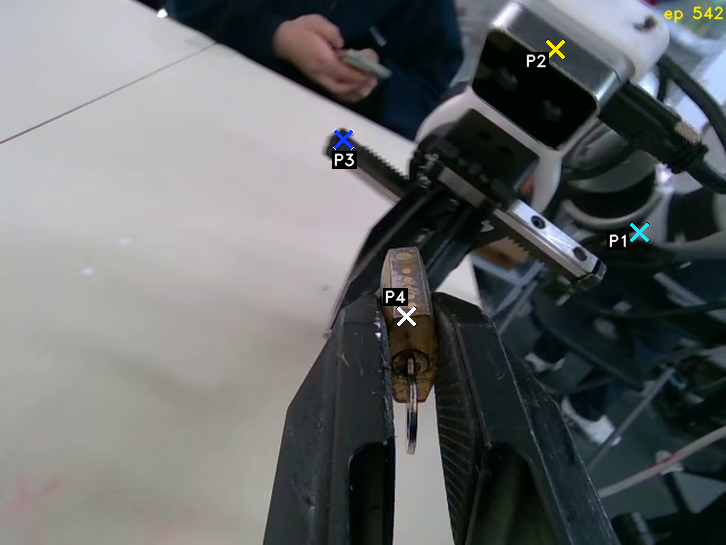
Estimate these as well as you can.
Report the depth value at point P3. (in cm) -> 19.3
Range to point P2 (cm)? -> 11.8
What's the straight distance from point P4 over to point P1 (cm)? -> 28.0
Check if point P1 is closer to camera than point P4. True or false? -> false
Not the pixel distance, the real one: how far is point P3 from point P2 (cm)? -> 9.7
